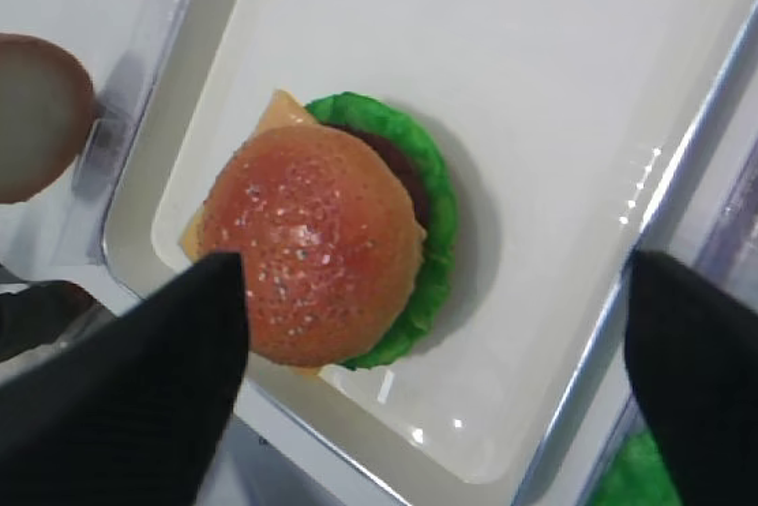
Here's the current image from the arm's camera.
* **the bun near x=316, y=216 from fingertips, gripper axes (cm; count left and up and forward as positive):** (+4, -4, +11)
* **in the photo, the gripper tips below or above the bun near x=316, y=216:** below
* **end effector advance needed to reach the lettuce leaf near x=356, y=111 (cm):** 18
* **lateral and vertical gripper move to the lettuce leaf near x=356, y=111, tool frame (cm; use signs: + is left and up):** (+3, -2)
